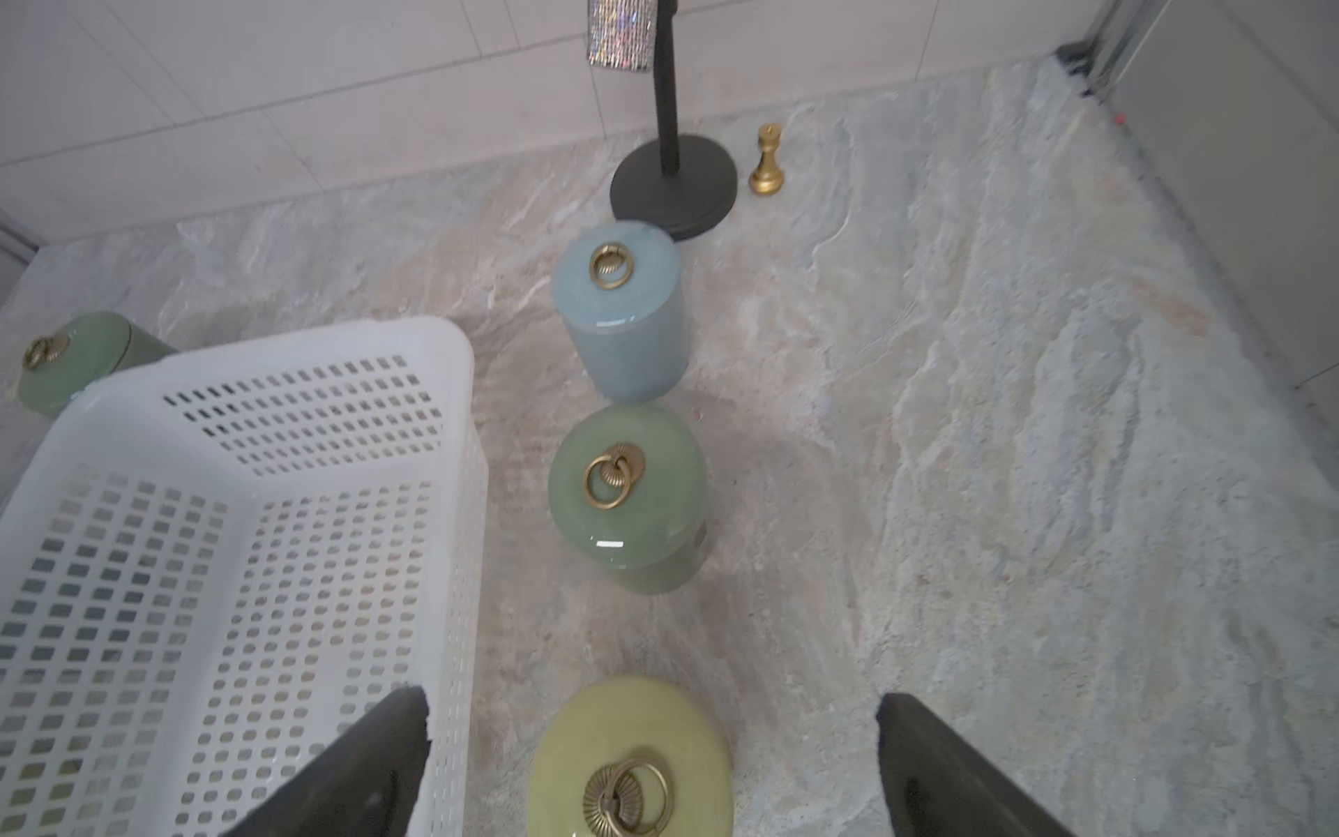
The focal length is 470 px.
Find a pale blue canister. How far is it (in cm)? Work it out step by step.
Location: (616, 277)
Endpoints: (564, 319), (684, 306)
Span in the image = √((684 - 564)² + (319 - 306)²) = 121 px
Real span ≈ 7.2 cm
Distance = focal length · real span / span in the image = 470 · 7.2 / 121 = 28.0 cm
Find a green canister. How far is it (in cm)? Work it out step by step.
Location: (630, 466)
Endpoints: (549, 499), (706, 499)
Span in the image = 706 - 549 = 157 px
Real span ≈ 7.7 cm
Distance = focal length · real span / span in the image = 470 · 7.7 / 157 = 23.1 cm
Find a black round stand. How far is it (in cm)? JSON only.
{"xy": [685, 201], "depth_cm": 40.4}
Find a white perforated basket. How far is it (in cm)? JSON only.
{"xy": [244, 518], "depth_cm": 35.2}
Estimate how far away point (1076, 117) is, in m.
0.39
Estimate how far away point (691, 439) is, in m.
0.23
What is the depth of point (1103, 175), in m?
0.36
